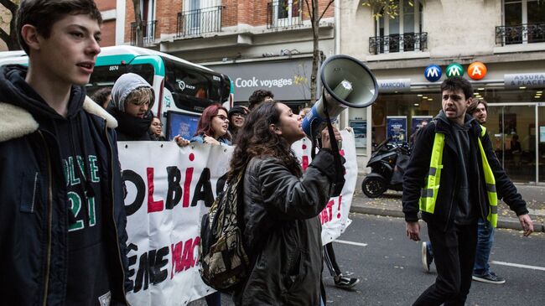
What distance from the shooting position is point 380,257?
5.96m

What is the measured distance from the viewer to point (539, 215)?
8742mm

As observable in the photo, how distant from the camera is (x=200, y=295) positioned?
3.43 meters

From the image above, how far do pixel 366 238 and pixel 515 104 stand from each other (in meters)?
9.54

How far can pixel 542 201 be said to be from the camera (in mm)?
10672

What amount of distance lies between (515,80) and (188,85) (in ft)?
32.5

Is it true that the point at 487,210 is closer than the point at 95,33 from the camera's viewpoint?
No

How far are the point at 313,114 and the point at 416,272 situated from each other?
4011mm

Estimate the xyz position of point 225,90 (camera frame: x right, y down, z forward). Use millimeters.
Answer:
(-1341, -1756, 12461)

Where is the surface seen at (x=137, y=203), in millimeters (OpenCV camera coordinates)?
(-898, 334, 2920)

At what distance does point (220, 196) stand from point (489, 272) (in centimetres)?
408

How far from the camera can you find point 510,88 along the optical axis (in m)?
13.9

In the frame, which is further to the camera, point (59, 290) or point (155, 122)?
point (155, 122)

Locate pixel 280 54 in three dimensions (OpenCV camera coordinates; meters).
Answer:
(0.31, -3.82, 17.16)

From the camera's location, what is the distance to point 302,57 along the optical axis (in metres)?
16.7

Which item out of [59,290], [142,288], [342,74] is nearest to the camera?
[59,290]

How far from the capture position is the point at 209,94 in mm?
11812

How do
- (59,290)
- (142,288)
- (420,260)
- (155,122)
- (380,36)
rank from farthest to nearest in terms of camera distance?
1. (380,36)
2. (420,260)
3. (155,122)
4. (142,288)
5. (59,290)

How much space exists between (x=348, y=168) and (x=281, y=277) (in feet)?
11.1

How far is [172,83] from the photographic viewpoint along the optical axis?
34.4 ft

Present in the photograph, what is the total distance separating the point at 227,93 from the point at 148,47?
9114 millimetres

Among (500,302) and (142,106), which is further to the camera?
(500,302)

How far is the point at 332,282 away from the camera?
4945mm
